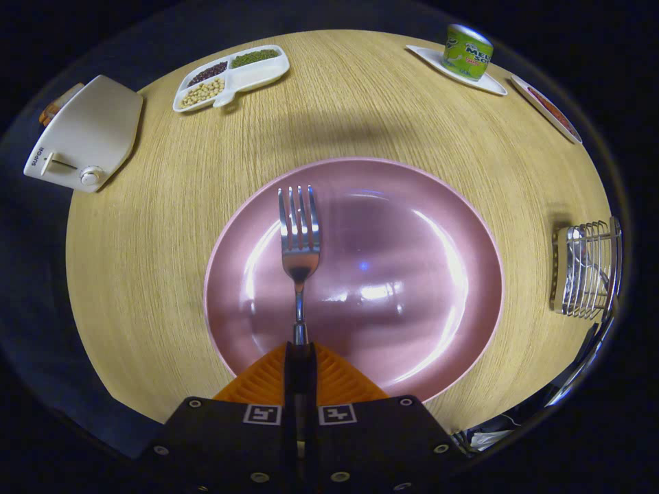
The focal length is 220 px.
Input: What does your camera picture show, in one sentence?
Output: It shows my gripper holding a metal fork above a big pink plate on a wooden table, with a toaster, some dishes, a green can and a wire rack around it.
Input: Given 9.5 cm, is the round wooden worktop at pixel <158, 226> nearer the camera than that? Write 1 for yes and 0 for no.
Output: 0
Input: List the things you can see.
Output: Fork, pink plate, toaster, divided dish, green can, small dishes, wire rack, table.
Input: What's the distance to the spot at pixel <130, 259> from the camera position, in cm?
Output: 17.3 cm.
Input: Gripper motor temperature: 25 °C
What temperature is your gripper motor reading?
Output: My gripper motor is reading 25 °C.
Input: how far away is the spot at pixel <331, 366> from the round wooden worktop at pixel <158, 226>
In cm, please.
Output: 20.5 cm.
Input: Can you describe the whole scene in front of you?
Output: I'm looking down at a light wooden table with a large pink plate in the middle, and my gripper is holding a fork over it. Around the table are a white toaster, a white divided dish with beans or seeds in it, a green can on a white dish, another small dish with something red in it, and a metal wire rack. The area around the table is dark.
